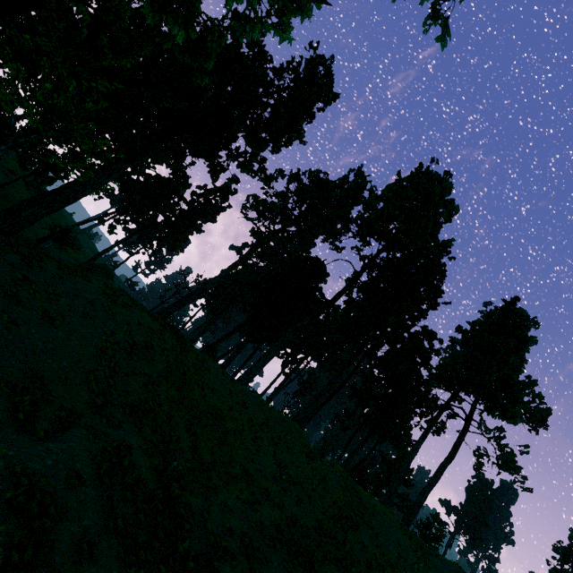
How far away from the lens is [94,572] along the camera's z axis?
23.2ft

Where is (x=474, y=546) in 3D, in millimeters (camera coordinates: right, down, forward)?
(43539, 60086, 66188)

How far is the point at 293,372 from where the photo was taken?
2060 inches

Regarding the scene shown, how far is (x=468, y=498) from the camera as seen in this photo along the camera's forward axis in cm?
7238

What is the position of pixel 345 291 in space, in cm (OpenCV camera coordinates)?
(702, 59, 3428)

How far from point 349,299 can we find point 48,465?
31994mm

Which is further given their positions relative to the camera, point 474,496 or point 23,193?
point 474,496

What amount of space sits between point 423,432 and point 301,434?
16130 millimetres

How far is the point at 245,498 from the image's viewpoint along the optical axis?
1406 cm

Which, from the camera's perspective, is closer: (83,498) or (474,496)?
(83,498)

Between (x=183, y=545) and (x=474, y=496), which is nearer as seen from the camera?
(x=183, y=545)

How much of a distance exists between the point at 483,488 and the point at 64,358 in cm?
9905

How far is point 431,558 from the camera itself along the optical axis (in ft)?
66.7

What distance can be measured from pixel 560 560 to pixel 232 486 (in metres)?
71.2

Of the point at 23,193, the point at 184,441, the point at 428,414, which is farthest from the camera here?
the point at 23,193

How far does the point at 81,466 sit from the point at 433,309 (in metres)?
30.4

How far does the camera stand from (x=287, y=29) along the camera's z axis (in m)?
4.07

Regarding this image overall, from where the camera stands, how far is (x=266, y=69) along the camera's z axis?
3048cm

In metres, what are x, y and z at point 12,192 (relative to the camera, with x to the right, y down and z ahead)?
(-41.44, -14.17, 43.41)

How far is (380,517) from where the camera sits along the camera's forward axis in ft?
68.4

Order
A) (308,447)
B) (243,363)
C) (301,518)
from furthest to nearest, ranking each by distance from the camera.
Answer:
(243,363)
(308,447)
(301,518)

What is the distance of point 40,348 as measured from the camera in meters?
11.6

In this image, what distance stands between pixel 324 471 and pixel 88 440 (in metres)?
16.7
